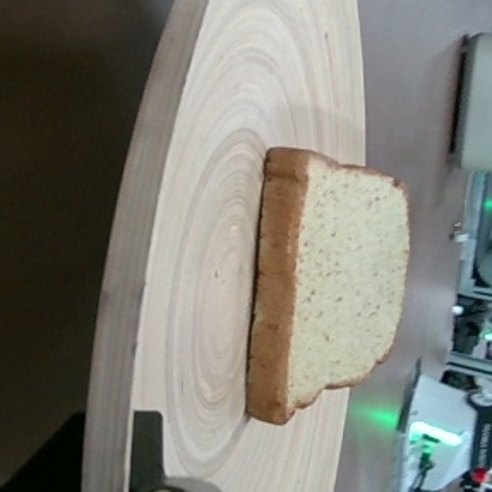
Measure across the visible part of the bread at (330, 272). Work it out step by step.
True size ≈ 10.7 cm
Edge pixels: (319, 394), (340, 163)
Apparent size = sqrt((340 - 319)^2 + (394 - 163)^2) = 232 px
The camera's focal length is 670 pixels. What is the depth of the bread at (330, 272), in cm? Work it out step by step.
Depth = focal length * true size / apparent size = 670 * 10.7 / 232 = 30.9 cm
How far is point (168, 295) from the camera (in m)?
0.201
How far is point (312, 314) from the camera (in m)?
0.294
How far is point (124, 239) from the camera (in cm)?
12.1
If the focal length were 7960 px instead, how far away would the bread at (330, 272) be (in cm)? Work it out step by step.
Depth = focal length * true size / apparent size = 7960 * 10.7 / 232 = 367.1 cm
